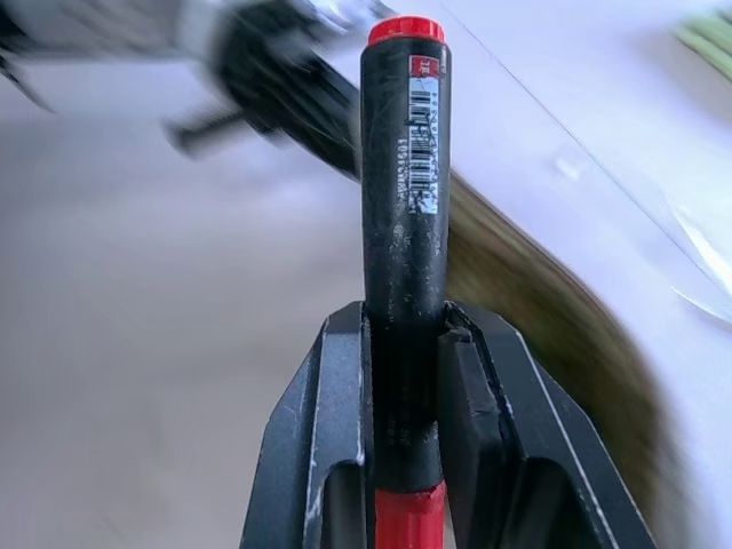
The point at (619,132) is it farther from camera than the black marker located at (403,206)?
yes
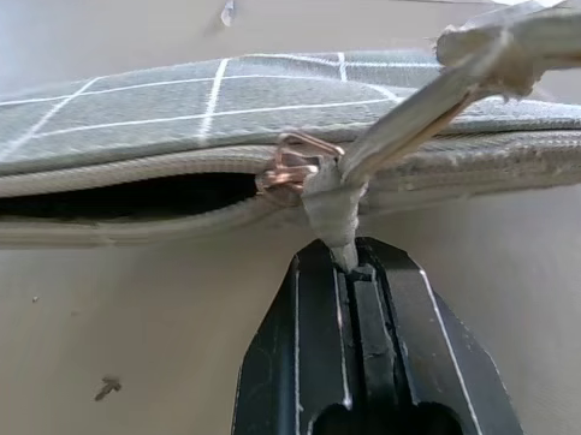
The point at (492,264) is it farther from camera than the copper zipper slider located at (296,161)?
yes
